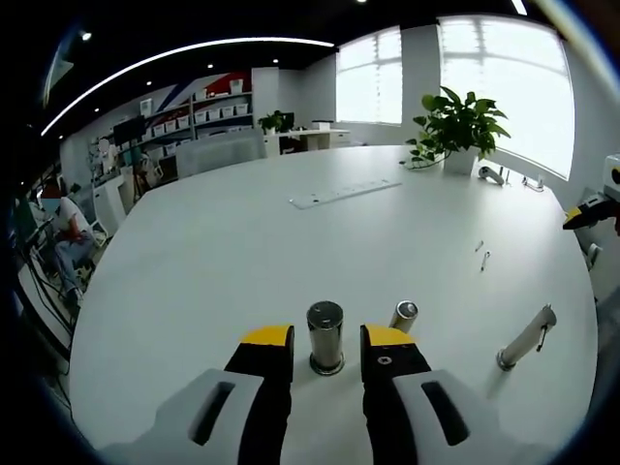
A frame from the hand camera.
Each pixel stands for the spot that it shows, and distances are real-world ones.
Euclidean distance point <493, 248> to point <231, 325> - 37 centimetres
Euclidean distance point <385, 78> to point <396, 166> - 295 centimetres
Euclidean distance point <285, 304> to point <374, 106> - 362 centimetres
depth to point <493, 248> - 25 centimetres
